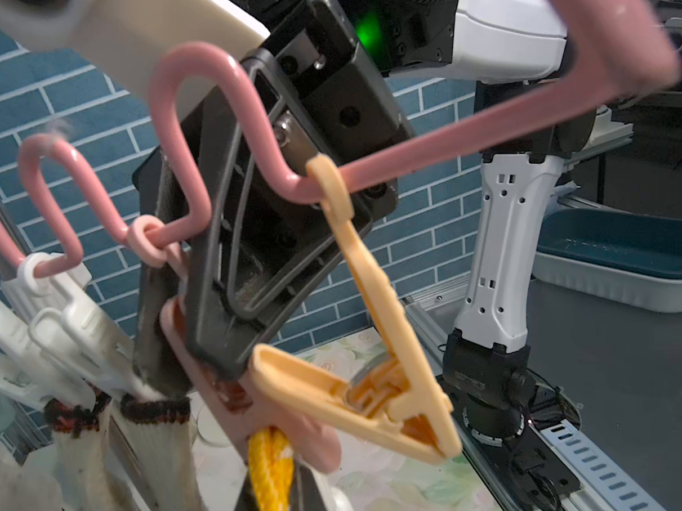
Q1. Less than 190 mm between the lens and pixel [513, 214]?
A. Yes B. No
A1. B

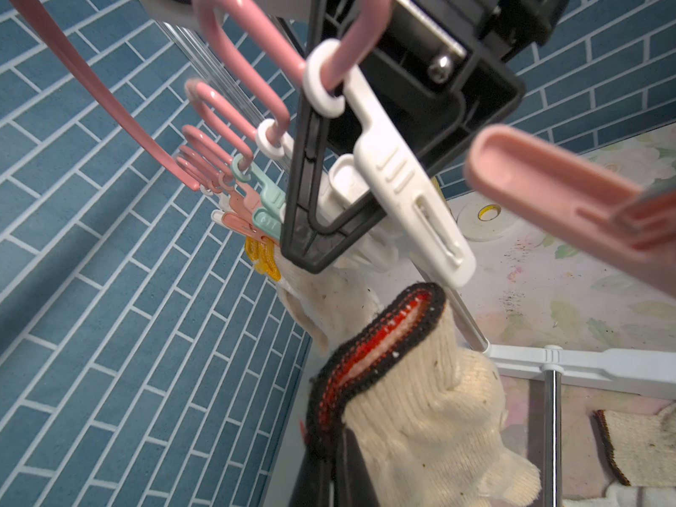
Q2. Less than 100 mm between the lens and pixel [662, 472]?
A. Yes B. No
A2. B

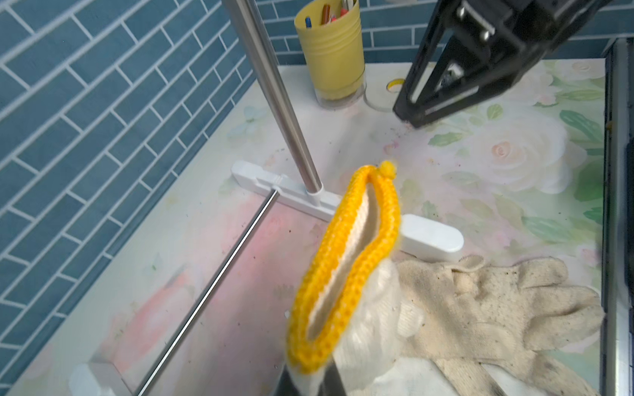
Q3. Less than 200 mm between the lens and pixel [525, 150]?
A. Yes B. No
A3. B

